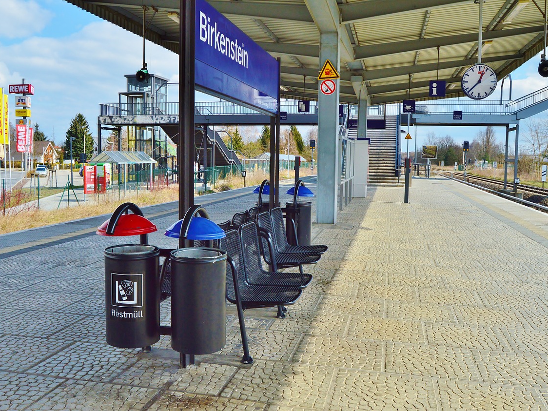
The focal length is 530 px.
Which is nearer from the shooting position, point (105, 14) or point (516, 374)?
point (516, 374)

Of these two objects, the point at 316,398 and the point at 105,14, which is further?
the point at 105,14

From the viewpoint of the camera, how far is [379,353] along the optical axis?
4.22 meters

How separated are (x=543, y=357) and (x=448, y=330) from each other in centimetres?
85

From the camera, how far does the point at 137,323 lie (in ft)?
12.1

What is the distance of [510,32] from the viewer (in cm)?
1425

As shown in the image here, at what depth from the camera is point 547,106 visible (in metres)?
32.2

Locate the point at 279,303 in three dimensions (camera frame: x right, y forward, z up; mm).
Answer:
(40, 4172, -776)

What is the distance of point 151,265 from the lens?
12.0 feet

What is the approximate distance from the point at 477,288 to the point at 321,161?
6.33 meters

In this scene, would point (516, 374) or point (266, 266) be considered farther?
point (266, 266)

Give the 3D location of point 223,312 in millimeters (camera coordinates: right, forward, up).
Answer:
(-360, 3721, -757)

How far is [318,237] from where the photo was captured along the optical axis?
33.9 ft

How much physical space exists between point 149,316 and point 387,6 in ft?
30.1

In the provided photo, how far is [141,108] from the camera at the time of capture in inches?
1460

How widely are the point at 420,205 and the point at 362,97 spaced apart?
9.75 meters

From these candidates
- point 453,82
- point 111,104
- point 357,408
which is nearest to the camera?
point 357,408

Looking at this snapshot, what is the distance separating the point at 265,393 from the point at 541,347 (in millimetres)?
2472

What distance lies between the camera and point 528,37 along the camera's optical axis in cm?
1570

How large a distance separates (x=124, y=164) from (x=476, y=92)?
1903 centimetres

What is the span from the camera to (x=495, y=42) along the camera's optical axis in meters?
16.3

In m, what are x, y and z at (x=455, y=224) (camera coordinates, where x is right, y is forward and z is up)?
(4.36, 12.68, -0.46)

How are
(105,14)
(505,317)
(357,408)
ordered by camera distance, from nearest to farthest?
1. (357,408)
2. (505,317)
3. (105,14)
